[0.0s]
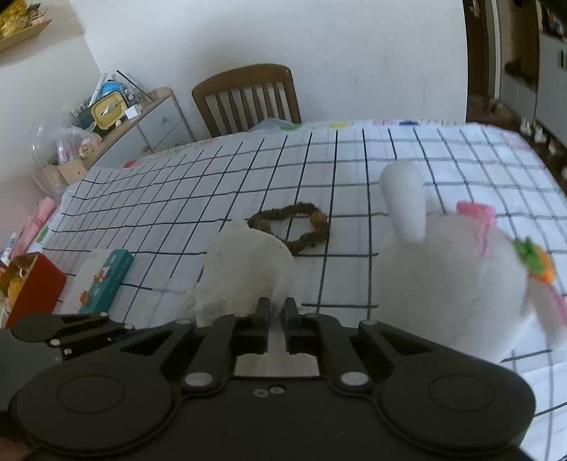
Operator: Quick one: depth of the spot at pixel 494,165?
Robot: Maybe 234 mm.
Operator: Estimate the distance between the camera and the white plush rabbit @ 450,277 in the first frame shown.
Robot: Close to 96 mm.
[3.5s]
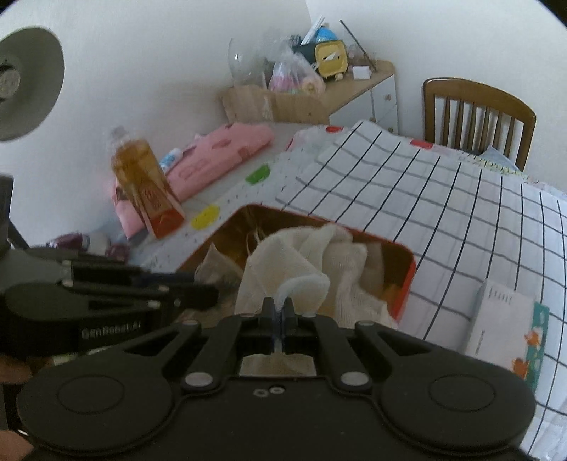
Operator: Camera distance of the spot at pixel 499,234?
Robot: The depth is 234 mm.
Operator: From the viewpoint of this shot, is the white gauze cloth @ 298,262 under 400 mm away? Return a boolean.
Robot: True
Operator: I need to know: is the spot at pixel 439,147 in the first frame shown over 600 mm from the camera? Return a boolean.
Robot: False
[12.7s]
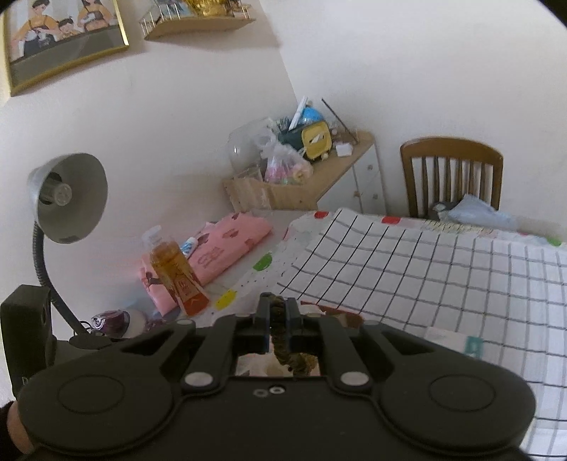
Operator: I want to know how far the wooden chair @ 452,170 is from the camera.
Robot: It's roughly 889 mm from the lens.
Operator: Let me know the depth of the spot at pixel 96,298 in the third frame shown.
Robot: 603 mm.
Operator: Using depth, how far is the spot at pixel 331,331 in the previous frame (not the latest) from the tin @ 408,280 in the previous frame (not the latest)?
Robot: Close to 110 mm.
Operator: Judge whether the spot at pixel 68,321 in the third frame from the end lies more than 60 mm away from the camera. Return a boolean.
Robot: True
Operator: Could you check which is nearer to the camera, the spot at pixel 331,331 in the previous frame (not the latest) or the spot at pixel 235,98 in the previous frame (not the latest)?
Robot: The spot at pixel 331,331 in the previous frame (not the latest), I think.
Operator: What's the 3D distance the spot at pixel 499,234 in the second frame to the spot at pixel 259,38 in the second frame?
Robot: That's roughly 737 mm.
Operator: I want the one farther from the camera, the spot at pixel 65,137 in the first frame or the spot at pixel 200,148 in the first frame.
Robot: The spot at pixel 65,137 in the first frame is the more distant one.
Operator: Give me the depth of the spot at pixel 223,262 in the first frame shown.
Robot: The depth is 178 mm.
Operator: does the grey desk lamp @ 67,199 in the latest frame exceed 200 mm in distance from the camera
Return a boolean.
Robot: True
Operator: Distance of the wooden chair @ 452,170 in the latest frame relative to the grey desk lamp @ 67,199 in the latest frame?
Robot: About 1218 mm, straight-line.
